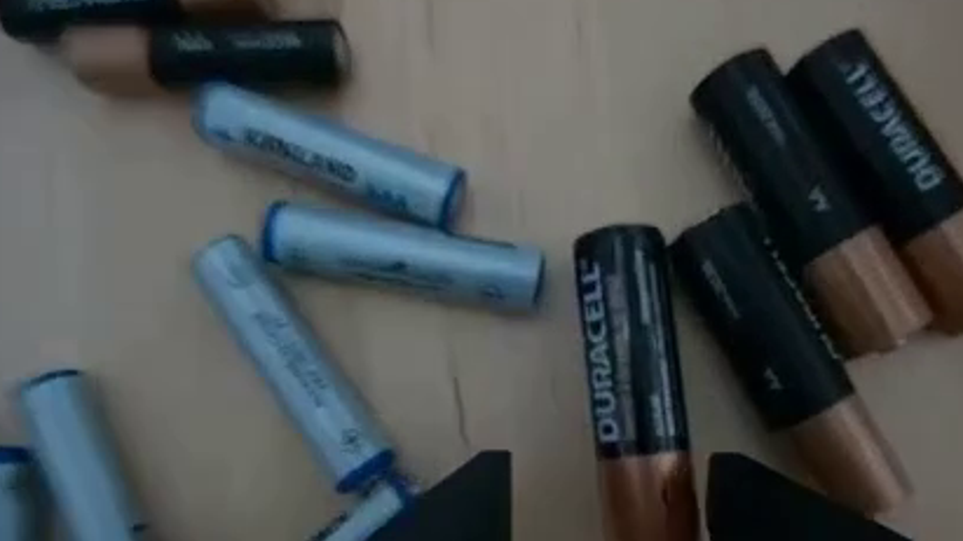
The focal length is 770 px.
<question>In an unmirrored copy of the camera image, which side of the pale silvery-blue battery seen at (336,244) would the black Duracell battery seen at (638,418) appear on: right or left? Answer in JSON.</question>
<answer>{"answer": "right"}</answer>
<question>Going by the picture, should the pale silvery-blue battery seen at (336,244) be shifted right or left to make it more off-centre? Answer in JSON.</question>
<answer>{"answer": "left"}</answer>
